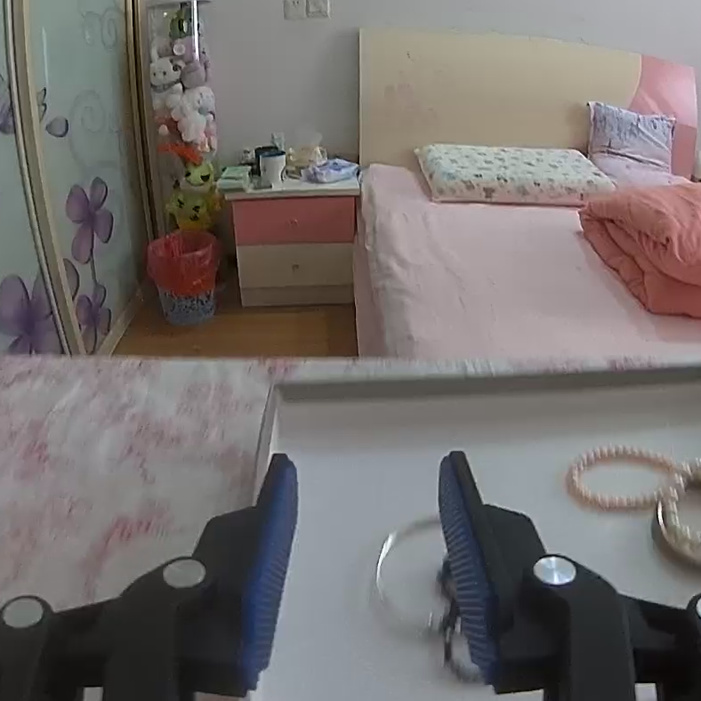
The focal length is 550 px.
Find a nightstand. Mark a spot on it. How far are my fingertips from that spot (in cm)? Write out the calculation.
Where the fingertips would meet: at (367, 479), depth ≈ 13.1 cm
Nightstand: at (294, 236), depth ≈ 190.7 cm
Forward = object depth - fingertip depth = 190.7 - 13.1 = 177.6 cm
Right of the fingertips ≈ -26.5 cm
Down from the fingertips ≈ -39.1 cm
Distance = √(forward² + right² + down²) = √(177.6² + (-26.5)² + (-39.1)²) = 183.8 cm
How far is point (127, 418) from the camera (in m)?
0.33
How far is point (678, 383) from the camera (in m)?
0.33
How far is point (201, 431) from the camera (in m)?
0.32
